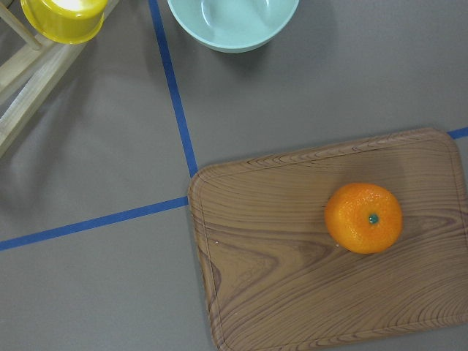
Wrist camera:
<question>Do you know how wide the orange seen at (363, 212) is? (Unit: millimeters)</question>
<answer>70 mm</answer>
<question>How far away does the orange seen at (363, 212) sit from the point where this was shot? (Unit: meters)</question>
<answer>0.321 m</answer>
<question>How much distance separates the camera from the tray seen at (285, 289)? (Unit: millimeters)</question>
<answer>362 mm</answer>
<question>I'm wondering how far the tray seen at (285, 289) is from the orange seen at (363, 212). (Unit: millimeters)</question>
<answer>116 mm</answer>
